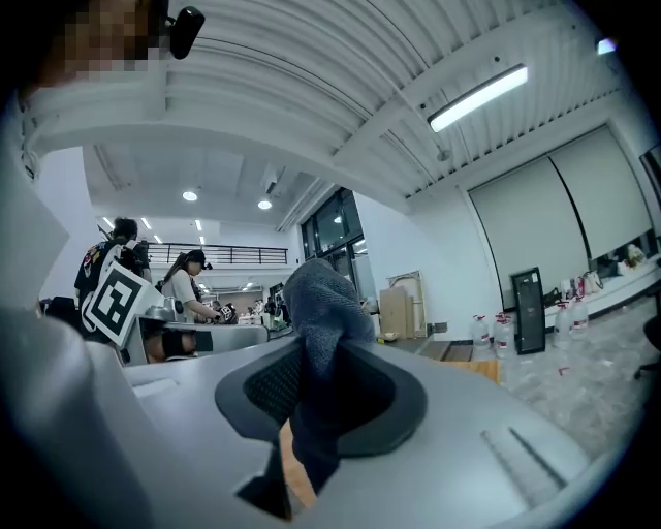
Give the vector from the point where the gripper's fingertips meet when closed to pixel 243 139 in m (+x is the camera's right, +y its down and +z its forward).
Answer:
(-0.744, -1.114, 0.983)

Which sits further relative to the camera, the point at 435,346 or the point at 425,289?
the point at 425,289

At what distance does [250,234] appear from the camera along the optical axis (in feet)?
22.570

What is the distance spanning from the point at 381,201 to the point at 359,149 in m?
1.189

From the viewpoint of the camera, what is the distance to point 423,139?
1543 mm

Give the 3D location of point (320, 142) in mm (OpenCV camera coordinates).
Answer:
(-82, -1336, 1538)

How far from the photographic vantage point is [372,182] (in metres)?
2.164

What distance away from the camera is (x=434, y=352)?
1817 mm

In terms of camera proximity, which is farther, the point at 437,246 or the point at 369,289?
the point at 369,289

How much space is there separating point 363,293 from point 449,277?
2.386m

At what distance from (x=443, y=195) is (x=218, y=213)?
7707 millimetres

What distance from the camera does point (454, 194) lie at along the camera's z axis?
226.4cm

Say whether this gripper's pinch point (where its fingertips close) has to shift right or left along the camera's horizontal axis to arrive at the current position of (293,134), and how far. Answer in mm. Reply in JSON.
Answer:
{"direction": "left", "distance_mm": 349}

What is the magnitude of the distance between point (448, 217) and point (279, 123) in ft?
9.739

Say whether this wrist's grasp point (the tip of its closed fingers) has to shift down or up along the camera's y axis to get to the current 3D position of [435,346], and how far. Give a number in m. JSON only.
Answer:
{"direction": "down", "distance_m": 1.332}

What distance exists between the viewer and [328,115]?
1214 millimetres

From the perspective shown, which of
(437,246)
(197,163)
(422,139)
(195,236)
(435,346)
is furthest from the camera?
(195,236)

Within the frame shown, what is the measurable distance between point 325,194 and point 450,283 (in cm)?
486.4

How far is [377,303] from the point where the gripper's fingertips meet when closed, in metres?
3.780

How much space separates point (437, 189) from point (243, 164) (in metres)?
5.449

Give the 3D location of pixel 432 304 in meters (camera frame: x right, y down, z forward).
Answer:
(1.941, 0.835, 2.546)

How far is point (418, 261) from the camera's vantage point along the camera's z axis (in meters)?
2.834

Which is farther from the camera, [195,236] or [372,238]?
[195,236]

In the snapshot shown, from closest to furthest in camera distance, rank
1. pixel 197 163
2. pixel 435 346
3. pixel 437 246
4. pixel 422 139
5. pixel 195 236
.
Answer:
pixel 422 139 < pixel 435 346 < pixel 437 246 < pixel 197 163 < pixel 195 236

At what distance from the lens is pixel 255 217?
266.76 inches

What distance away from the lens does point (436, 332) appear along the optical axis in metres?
2.408

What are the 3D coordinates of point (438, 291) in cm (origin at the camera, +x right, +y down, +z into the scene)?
(201.6, 59.2, 248.5)
